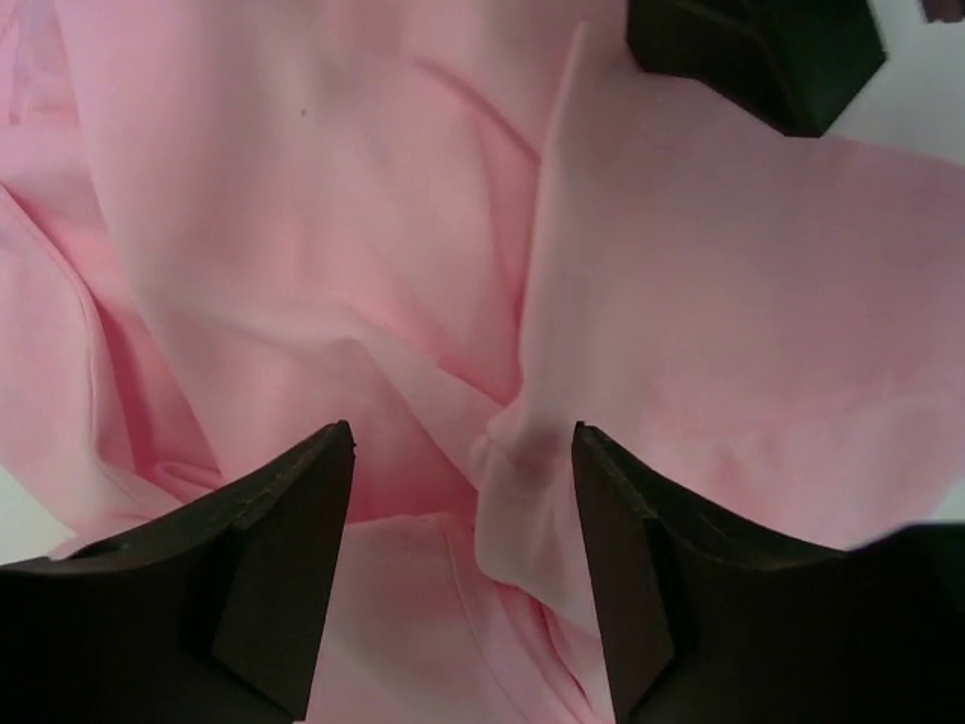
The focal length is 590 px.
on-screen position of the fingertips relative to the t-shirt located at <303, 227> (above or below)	below
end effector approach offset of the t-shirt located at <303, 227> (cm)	7
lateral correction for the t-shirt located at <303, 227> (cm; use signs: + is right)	-5
